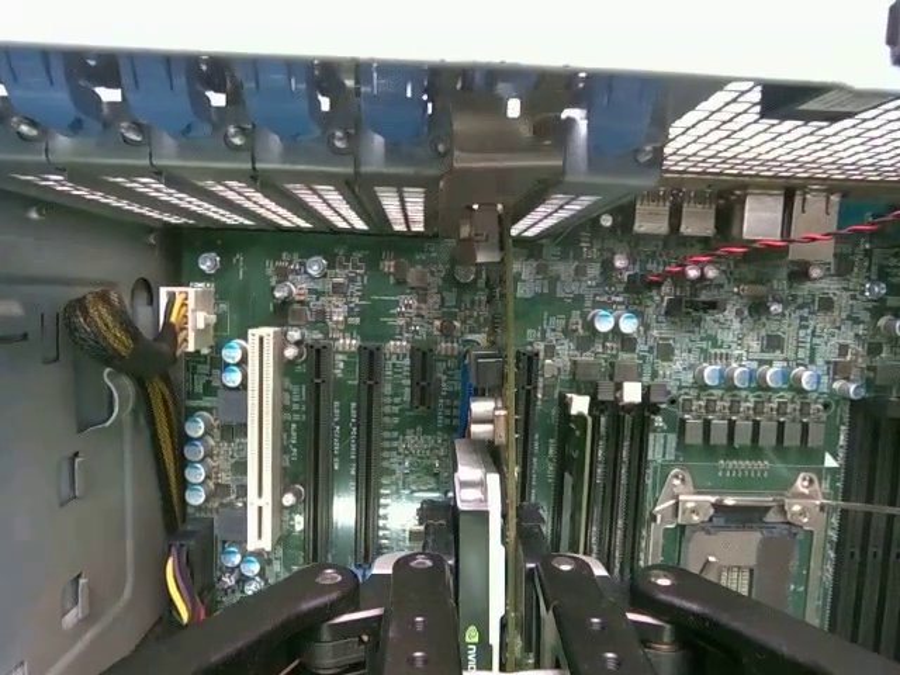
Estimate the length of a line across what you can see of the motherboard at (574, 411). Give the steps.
Actual size ≈ 27.6 cm
Edges: (187, 399), (847, 420)
Size in the image = √((847 − 187)² + (420 − 399)²) = 660 px
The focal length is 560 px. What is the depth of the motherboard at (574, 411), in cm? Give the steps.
Distance from the camera = focal length × actual size / size in the image = 560 × 27.6 / 660 = 23.4 cm
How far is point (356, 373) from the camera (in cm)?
22.3
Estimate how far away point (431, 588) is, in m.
0.095
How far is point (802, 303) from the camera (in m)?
0.228
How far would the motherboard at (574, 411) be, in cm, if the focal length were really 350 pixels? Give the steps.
Distance from the camera = focal length × actual size / size in the image = 350 × 27.6 / 660 = 14.6 cm
